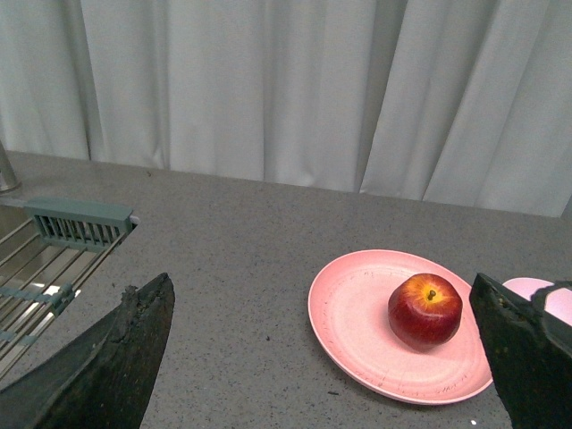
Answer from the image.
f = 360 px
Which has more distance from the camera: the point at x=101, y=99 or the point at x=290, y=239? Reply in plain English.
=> I think the point at x=101, y=99.
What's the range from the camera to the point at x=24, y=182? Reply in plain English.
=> Approximately 703 millimeters.
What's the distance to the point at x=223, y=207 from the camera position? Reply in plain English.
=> 658 millimeters or so.
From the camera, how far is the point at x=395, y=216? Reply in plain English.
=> Somewhere near 666 millimeters.
